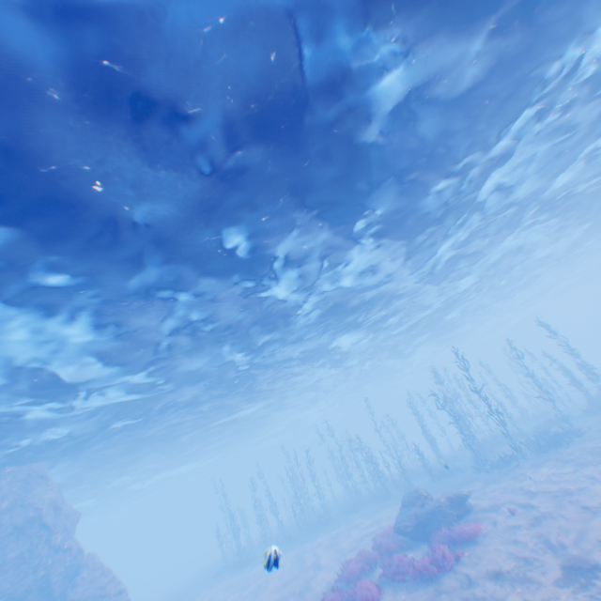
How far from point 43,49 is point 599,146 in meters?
23.4

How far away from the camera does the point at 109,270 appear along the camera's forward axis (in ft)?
32.7

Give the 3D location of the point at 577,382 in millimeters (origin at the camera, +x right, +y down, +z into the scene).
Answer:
(21541, 6400, 23406)

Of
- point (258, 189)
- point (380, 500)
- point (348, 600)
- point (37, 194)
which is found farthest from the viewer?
point (380, 500)

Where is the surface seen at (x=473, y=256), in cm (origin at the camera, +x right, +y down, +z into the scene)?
(1274, -321, 2209)

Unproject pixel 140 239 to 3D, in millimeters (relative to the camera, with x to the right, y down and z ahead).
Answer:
(-5024, -1901, 9430)

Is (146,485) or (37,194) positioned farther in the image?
(146,485)

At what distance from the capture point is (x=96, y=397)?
667 inches

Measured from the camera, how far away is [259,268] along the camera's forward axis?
1304cm

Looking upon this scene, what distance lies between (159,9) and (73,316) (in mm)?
9949

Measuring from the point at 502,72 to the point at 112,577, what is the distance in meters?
31.5

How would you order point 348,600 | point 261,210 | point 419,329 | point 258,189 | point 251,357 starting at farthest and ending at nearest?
point 419,329
point 251,357
point 348,600
point 261,210
point 258,189

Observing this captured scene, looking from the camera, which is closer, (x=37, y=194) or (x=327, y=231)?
(x=37, y=194)

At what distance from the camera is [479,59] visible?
891 centimetres

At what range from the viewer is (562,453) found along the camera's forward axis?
17.3 metres

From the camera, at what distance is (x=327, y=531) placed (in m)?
25.2

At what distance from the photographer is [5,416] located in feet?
48.6

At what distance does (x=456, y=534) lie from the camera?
1241cm

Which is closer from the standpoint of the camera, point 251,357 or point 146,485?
point 251,357

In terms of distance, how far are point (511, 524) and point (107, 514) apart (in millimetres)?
73422

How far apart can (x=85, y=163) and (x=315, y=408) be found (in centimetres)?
5117

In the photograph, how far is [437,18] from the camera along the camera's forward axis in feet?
24.6

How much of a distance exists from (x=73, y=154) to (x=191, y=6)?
3.99 metres
